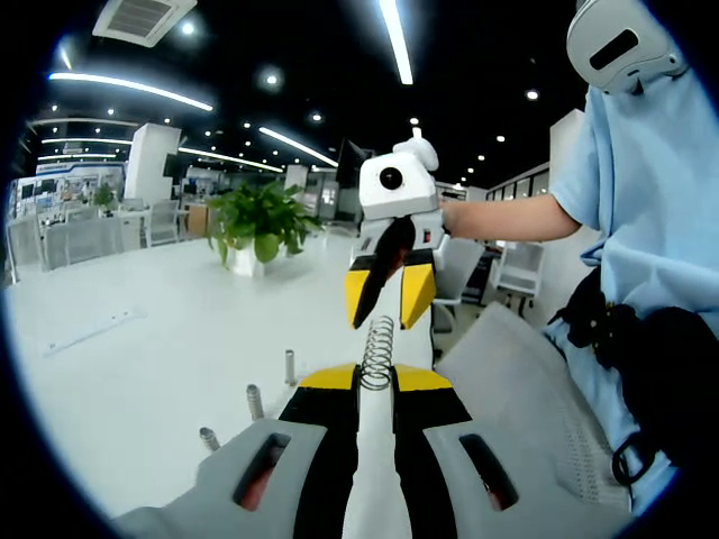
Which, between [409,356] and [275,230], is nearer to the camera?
[409,356]

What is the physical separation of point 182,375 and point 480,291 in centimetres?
302.2

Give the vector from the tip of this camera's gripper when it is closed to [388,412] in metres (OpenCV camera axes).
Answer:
(0.021, 0.142, 0.155)

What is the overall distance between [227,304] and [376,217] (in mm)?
434

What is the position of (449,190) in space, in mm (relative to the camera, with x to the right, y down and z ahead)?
(2100, -1874, 5824)

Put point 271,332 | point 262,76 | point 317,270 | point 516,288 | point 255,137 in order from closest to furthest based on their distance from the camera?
point 271,332, point 317,270, point 516,288, point 262,76, point 255,137

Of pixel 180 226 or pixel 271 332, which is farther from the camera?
pixel 180 226

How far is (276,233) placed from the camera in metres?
0.654

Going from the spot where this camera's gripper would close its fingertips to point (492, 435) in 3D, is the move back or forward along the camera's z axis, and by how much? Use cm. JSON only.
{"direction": "back", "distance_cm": 6.9}

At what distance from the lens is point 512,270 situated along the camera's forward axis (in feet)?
6.522

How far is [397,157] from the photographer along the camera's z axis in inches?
8.27

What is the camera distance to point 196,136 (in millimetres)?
3945

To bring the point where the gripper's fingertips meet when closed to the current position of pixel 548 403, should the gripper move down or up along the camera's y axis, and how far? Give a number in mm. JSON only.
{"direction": "down", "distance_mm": 87}

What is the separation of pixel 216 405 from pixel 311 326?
0.901 feet

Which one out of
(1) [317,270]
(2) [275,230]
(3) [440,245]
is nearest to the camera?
(3) [440,245]

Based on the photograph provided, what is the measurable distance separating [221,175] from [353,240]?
17.207ft

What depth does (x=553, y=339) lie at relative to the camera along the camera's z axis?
0.206 m

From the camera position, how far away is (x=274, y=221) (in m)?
0.629

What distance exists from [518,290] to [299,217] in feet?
6.864

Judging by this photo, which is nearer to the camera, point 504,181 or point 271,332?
point 271,332

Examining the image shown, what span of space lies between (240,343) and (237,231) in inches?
13.93

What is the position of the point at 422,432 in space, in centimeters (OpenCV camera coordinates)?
(1.6, 5.2, 5.7)

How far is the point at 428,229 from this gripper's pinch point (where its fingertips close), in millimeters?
140

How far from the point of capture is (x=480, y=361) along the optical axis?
300mm

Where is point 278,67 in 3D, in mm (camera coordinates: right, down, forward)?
(-1280, -2702, 2310)

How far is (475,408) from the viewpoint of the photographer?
0.251m

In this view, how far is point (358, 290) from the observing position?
6.86 inches
